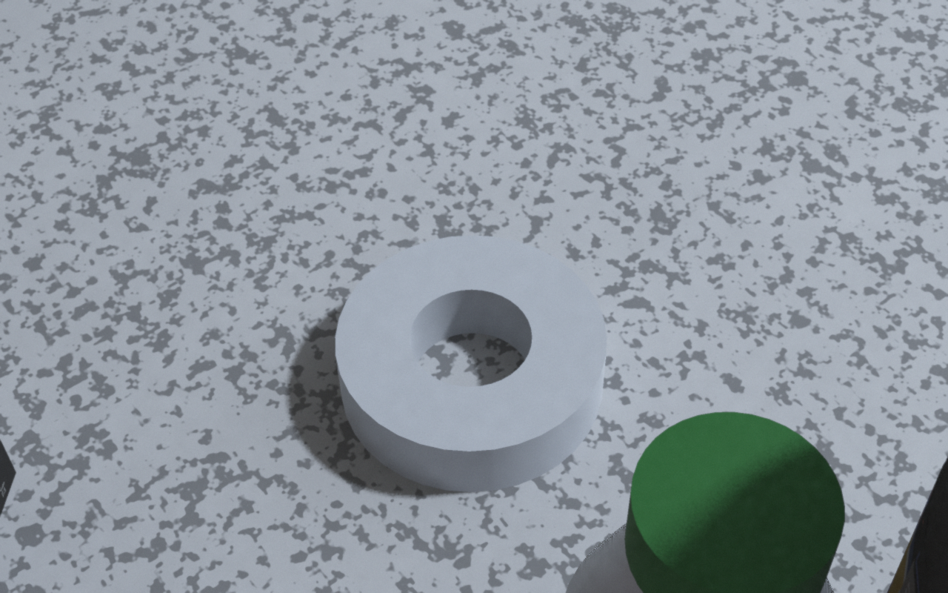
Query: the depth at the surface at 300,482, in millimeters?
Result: Somewhere near 372 mm.
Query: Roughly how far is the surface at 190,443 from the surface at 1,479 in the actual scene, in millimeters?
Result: It's about 48 mm.
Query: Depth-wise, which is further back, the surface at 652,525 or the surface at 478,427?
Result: The surface at 478,427 is more distant.
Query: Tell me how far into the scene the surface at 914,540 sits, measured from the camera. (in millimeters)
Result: Close to 199 mm.
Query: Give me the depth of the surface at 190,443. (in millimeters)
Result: The depth is 380 mm.
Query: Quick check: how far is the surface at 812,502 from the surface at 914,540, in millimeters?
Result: That's roughly 14 mm.
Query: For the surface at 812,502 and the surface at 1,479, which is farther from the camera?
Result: The surface at 1,479.
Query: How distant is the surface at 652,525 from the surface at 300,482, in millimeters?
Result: Roughly 185 mm in a straight line.
